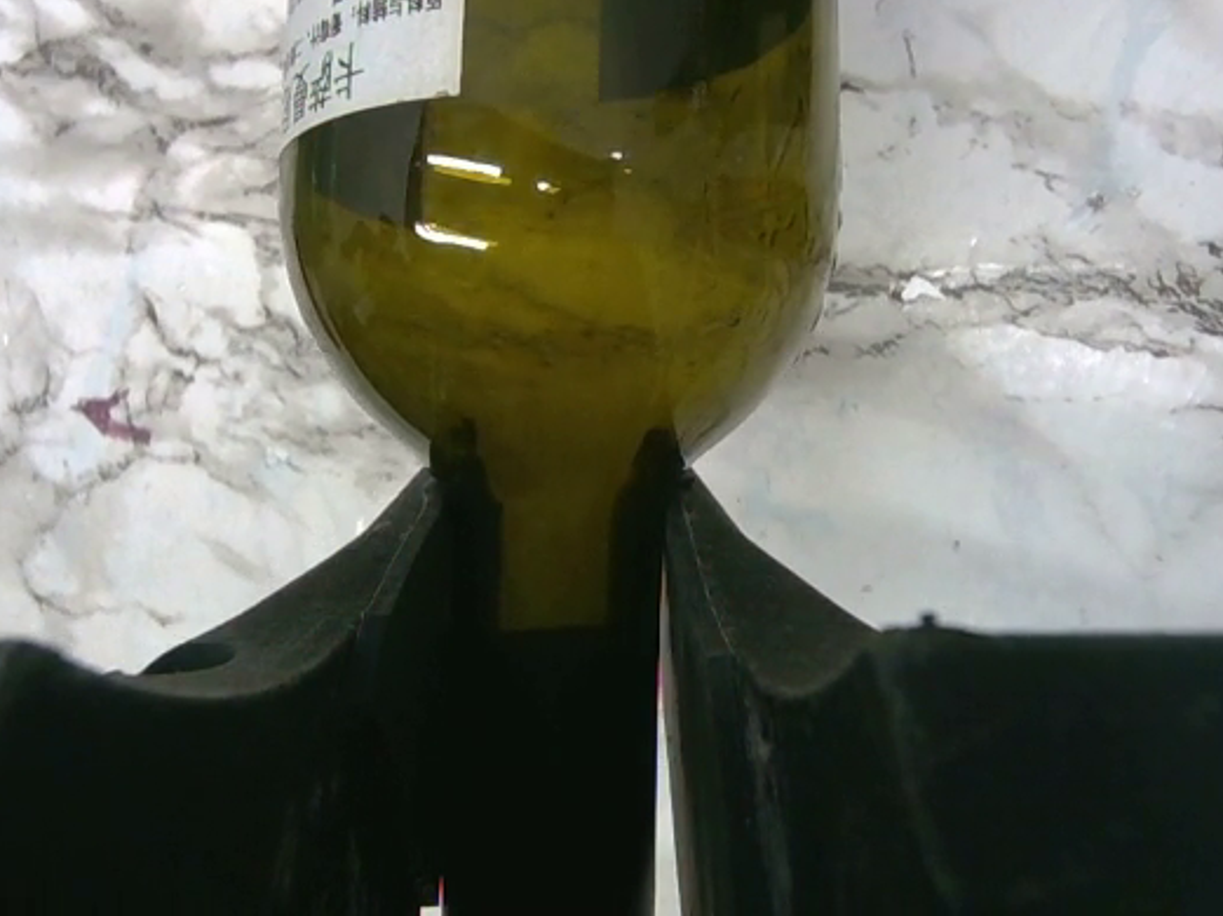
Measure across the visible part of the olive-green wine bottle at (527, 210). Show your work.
True span ~ 6.7 cm
Edges: (282, 210), (836, 210)
Span in the image = 836 - 282 = 554 px
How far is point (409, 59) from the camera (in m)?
0.09
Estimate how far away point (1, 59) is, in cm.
28.1
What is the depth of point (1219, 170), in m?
0.21
